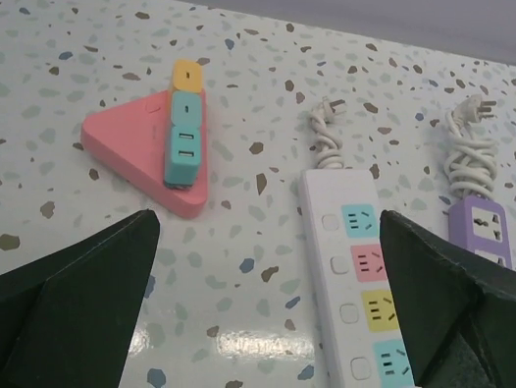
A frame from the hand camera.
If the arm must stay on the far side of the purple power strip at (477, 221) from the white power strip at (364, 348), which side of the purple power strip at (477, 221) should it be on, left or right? right
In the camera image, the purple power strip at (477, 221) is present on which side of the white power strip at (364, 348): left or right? right
